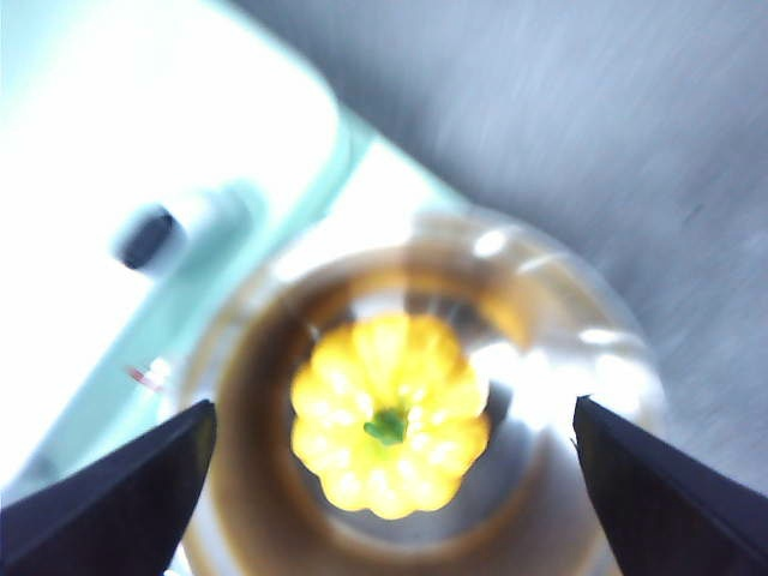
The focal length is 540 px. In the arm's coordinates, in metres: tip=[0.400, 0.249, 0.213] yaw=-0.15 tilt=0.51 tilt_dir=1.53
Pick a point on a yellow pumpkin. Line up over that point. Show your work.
Yellow pumpkin: pixel (389, 430)
Where the gripper would land: (407, 393)
Error right in the image ≈ -0.006 m
Error up in the image ≈ -0.013 m
Image right, in the arm's axes = (cos(yaw), sin(yaw)) = (cos(-0.15), sin(-0.15)) = (0.989, -0.149)
Image up, in the arm's axes = (-sin(yaw), cos(yaw)) = (0.149, 0.989)
Move = error right × image right + error up × image up = -0.006 × (0.989, -0.149) + (-0.013) × (0.149, 0.989) = (-0.008, -0.012) m
New position = tip + move = (0.400, 0.249) + (-0.008, -0.012) = (0.392, 0.237) m
Length of the move = √((-0.008)² + (-0.012)²) = 0.014 m
Lined up already (within 0.02 m)? 0.014 < 0.02, so yes
